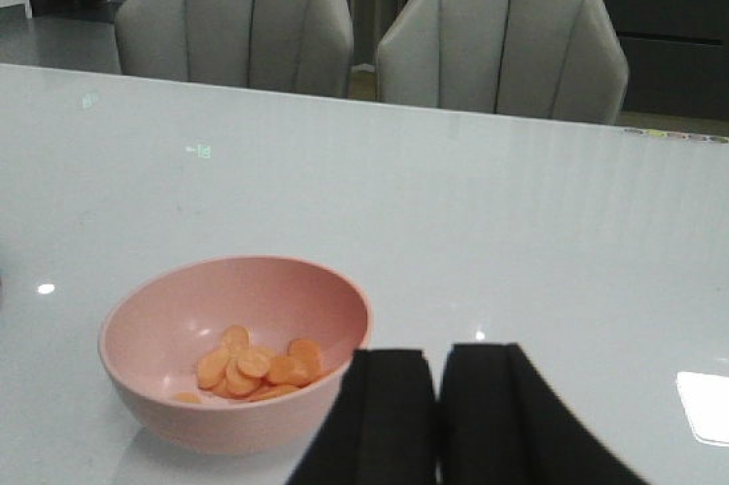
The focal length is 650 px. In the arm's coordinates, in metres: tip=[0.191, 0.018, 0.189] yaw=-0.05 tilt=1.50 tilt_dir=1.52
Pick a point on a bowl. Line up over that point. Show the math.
Bowl: pixel (161, 339)
Where the gripper would land: (438, 396)
Offset right in the picture ≈ -0.143 m
Offset up in the picture ≈ 0.204 m
Picture right, in the arm's axes = (cos(yaw), sin(yaw)) = (cos(-0.05), sin(-0.05)) = (0.999, -0.050)
Picture up, in the arm's axes = (-sin(yaw), cos(yaw)) = (0.050, 0.999)
Move = offset right × picture right + offset up × picture up = -0.143 × (0.999, -0.050) + 0.204 × (0.050, 0.999) = (-0.133, 0.211) m
New position = tip + move = (0.191, 0.018) + (-0.133, 0.211) = (0.058, 0.229) m
Length of the move = √((-0.133)² + 0.211²) = 0.249 m
Lined up before the move (within 0.02 m)? 0.249 ≥ 0.02, so no
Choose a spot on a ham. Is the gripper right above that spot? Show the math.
Ham: pixel (254, 367)
Where the gripper would land: (438, 396)
Offset right in the picture ≈ -0.094 m
Offset up in the picture ≈ 0.202 m
Picture right, in the arm's axes = (cos(yaw), sin(yaw)) = (cos(-0.05), sin(-0.05)) = (0.999, -0.050)
Picture up, in the arm's axes = (-sin(yaw), cos(yaw)) = (0.050, 0.999)
Move = offset right × picture right + offset up × picture up = -0.094 × (0.999, -0.050) + 0.202 × (0.050, 0.999) = (-0.084, 0.206) m
New position = tip + move = (0.191, 0.018) + (-0.084, 0.206) = (0.107, 0.224) m
Length of the move = √((-0.084)² + 0.206²) = 0.222 m
Lined up (within 0.02 m)? 0.222 ≥ 0.02, so no
